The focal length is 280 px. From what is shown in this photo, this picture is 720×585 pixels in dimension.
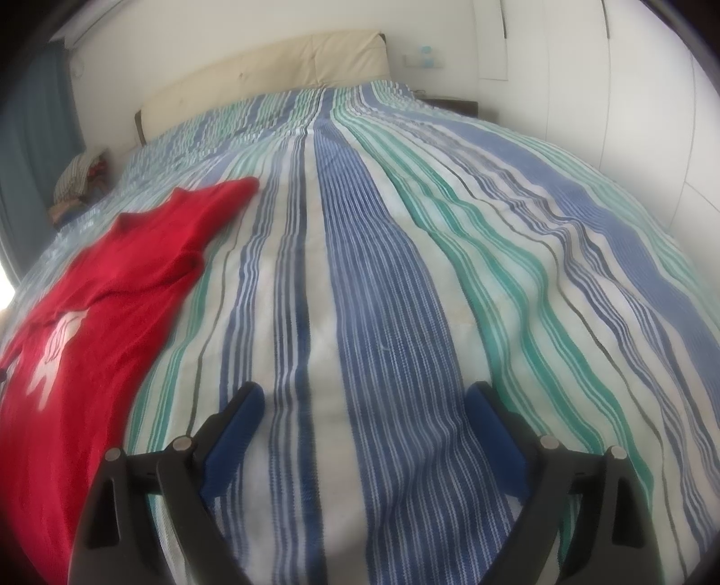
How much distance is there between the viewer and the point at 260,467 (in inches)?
3.40

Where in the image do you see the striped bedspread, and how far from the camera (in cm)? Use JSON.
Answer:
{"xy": [383, 279], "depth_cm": 14.8}

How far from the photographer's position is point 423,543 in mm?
65

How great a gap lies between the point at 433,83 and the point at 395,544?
2.04m

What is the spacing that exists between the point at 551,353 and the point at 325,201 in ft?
0.69

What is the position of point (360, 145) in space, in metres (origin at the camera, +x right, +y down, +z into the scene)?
(-0.005, -0.228, 0.337)

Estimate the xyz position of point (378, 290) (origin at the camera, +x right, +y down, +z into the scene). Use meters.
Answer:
(0.007, -0.010, 0.143)

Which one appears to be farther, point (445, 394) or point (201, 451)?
point (445, 394)

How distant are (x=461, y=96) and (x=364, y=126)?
158.9 centimetres

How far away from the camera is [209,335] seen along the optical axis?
13.5cm

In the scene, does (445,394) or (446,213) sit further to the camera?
(446,213)

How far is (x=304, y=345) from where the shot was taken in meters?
0.12

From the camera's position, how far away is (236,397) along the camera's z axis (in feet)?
0.30

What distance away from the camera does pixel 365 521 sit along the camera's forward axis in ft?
0.23

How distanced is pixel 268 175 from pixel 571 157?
15.77 inches

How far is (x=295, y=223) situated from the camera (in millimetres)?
207

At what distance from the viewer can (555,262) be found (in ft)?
0.46

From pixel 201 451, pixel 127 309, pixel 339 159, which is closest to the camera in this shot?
pixel 201 451
